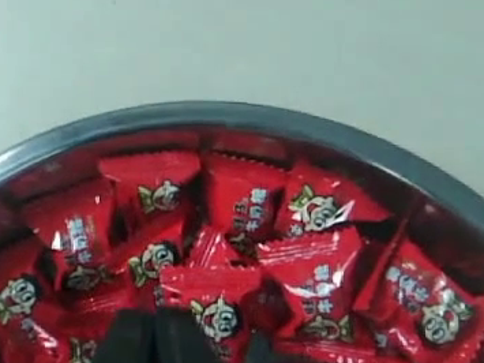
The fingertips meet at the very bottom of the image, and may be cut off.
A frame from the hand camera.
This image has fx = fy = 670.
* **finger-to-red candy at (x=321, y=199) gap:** 3.6 in
